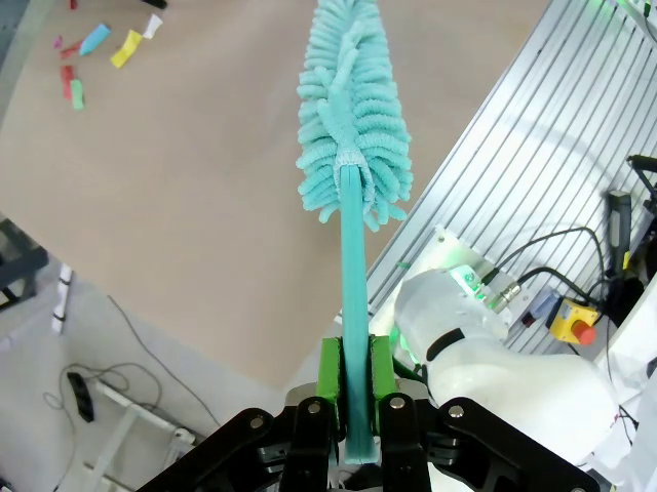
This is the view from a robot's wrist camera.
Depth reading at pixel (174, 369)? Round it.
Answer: Somewhere near 157 cm.
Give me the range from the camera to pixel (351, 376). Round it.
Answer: Somewhere near 14 cm.
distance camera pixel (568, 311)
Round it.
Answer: The camera is 60 cm from pixel (568, 311).
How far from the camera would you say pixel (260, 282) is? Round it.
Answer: 47 cm.
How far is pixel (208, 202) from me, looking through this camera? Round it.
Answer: 44 cm or so.
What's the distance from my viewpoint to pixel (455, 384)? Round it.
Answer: It's about 39 cm away.
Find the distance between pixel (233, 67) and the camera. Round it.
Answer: Maybe 39 cm.
